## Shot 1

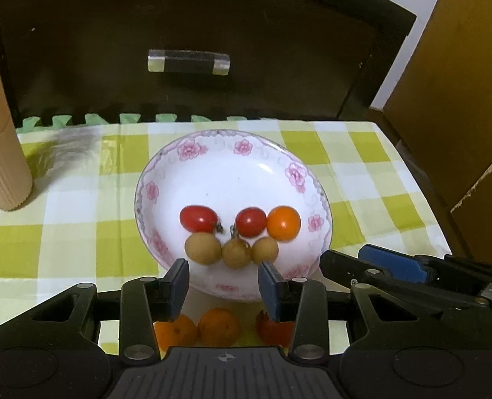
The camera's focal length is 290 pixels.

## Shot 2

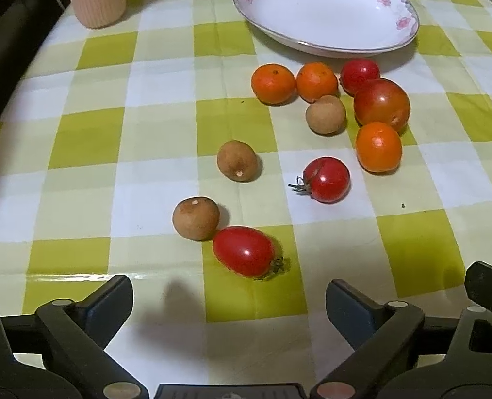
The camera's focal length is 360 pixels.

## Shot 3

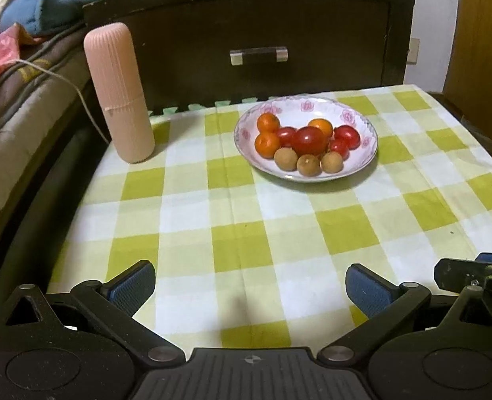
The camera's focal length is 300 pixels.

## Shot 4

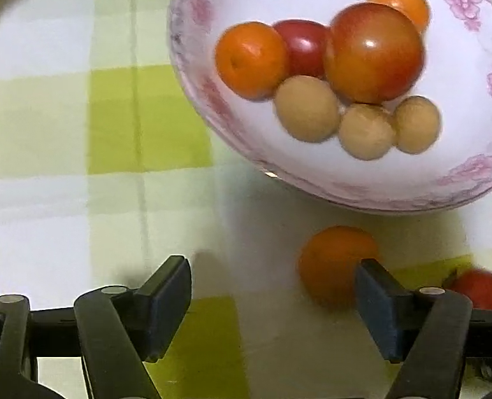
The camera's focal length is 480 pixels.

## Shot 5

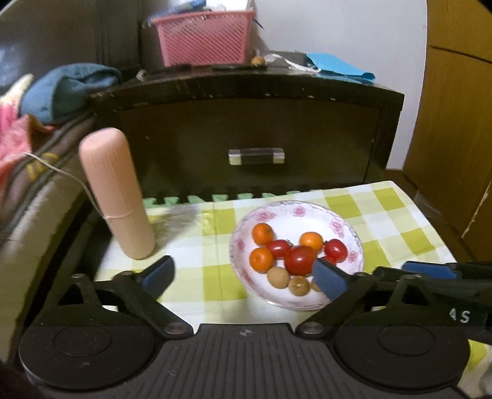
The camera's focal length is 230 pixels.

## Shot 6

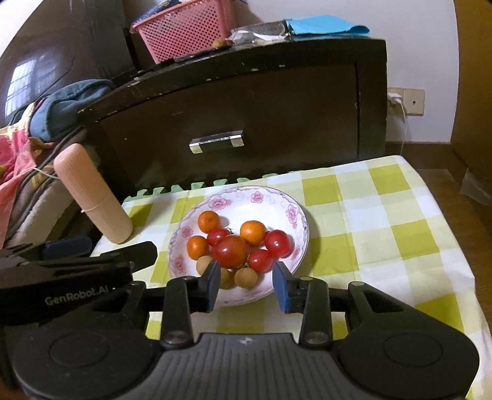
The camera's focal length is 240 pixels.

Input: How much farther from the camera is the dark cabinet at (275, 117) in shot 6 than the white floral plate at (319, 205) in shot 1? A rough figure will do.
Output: 6 cm
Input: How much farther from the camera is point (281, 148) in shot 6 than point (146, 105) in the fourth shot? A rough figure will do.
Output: 16 cm
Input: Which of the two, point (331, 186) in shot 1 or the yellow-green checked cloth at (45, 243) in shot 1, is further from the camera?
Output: Point (331, 186) in shot 1
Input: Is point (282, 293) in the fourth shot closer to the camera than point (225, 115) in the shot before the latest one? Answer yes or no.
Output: Yes
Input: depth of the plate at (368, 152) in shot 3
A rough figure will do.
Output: 33 cm
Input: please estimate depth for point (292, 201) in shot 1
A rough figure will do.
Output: 30 cm
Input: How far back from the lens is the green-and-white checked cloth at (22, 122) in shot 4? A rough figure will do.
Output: 20 cm
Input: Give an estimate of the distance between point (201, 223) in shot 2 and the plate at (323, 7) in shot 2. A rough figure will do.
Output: 28 cm
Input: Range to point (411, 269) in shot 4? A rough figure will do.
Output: 20 cm
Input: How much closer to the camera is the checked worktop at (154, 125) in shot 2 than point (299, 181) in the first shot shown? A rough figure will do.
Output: 4 cm
